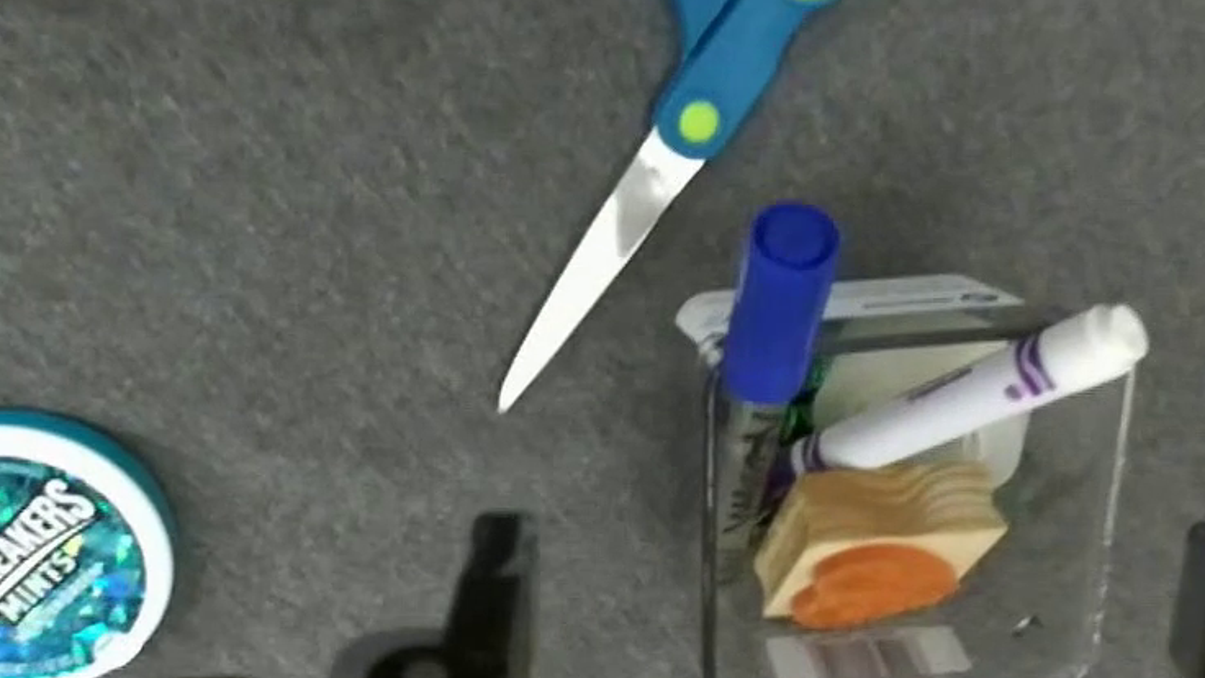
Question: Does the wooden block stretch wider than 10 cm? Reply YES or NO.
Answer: NO.

